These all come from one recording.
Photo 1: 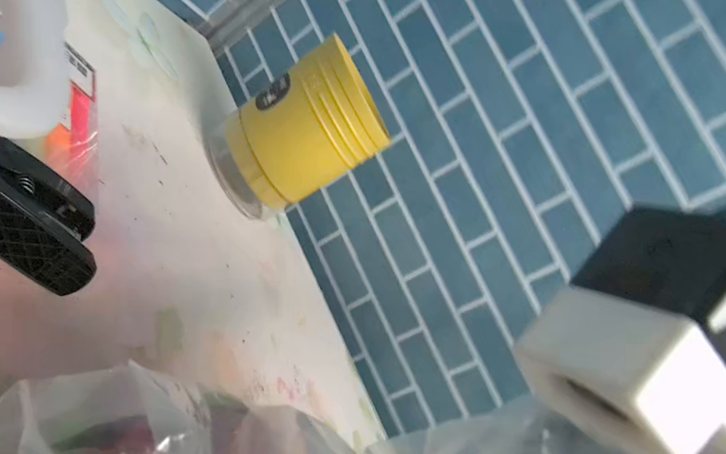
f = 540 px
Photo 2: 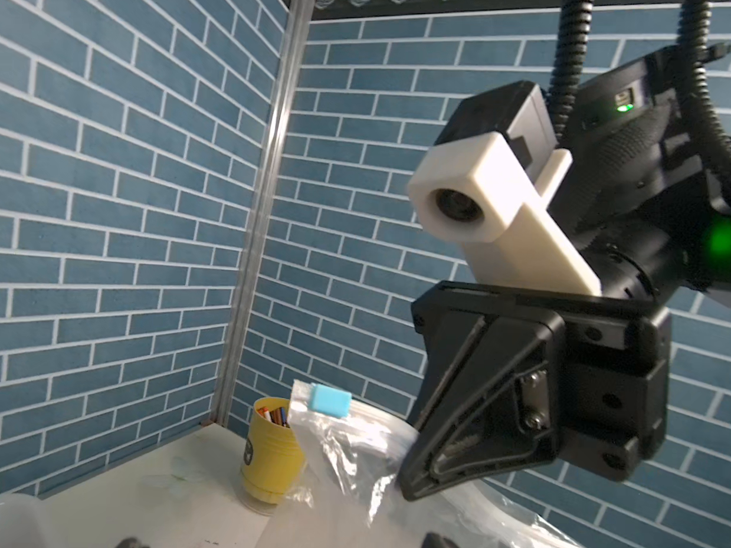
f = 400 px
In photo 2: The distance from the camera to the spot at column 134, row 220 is 55.5 cm.
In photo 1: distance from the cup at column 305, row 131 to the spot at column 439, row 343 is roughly 32.1 cm
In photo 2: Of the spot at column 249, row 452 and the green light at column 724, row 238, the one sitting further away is the spot at column 249, row 452.
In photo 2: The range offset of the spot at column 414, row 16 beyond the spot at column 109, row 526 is 29.4 cm.
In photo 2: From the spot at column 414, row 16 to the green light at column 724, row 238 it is 65.2 cm.
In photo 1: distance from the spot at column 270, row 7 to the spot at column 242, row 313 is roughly 46.4 cm
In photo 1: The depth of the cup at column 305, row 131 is 51.3 cm.
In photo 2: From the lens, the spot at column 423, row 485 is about 15.6 cm away.
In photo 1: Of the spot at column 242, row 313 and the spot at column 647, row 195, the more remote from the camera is the spot at column 647, row 195.
